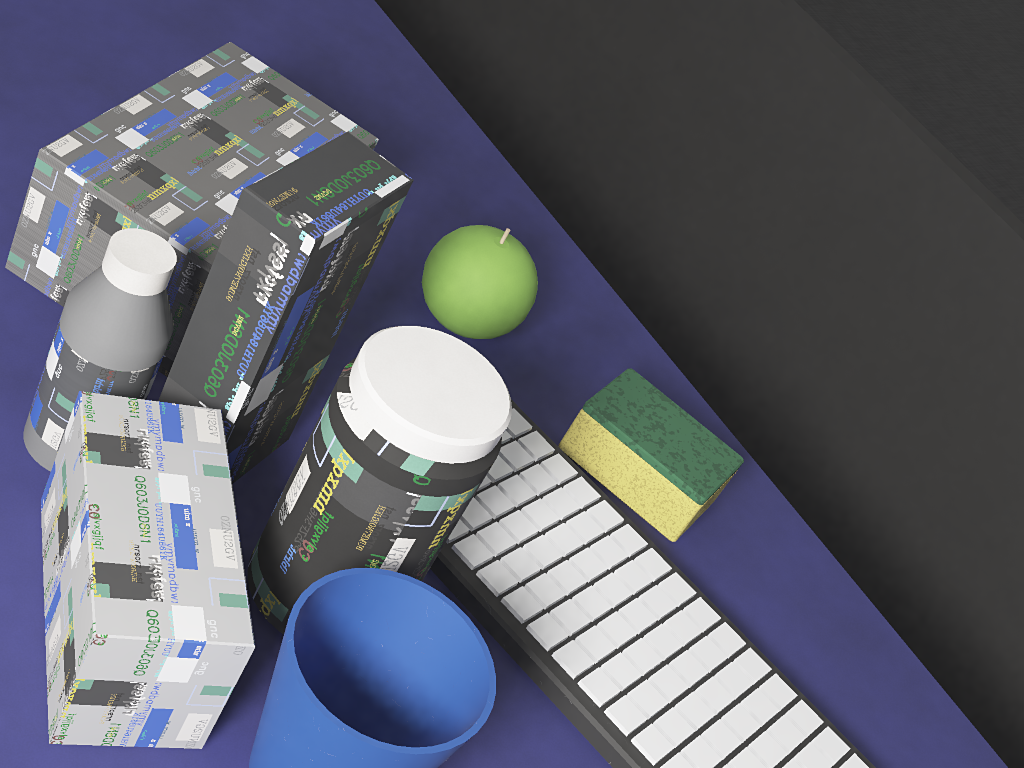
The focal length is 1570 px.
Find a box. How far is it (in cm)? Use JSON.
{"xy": [141, 576], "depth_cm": 63.0}
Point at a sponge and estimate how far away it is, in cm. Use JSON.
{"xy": [650, 453], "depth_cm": 88.9}
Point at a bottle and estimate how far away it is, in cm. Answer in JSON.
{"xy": [105, 337], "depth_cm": 69.6}
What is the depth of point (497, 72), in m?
1.483
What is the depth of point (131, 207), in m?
0.782
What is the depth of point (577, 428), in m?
0.907
